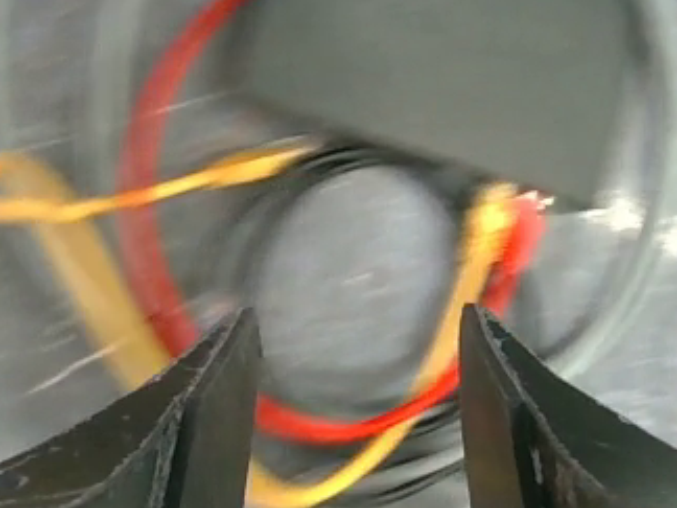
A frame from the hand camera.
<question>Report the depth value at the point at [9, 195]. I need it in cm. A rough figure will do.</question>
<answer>32 cm</answer>
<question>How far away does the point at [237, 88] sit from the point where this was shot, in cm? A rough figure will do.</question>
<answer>32 cm</answer>
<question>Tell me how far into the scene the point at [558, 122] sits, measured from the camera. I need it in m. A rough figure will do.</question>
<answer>0.33 m</answer>
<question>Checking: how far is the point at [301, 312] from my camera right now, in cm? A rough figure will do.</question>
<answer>34 cm</answer>
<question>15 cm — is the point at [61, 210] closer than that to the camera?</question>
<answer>no</answer>
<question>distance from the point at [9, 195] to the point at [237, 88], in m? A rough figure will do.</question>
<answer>0.10 m</answer>
